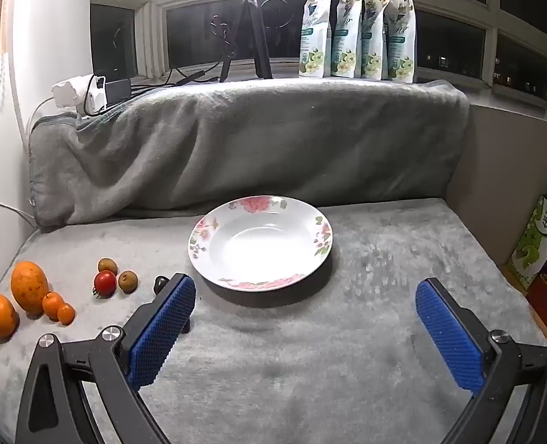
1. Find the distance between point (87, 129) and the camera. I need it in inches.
12.5 in
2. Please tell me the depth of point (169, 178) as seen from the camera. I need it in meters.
0.394 m
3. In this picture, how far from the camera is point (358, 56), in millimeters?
437 mm
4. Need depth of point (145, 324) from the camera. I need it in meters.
0.079 m
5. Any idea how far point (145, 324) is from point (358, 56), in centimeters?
55.2 cm
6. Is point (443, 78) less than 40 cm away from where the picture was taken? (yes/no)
no
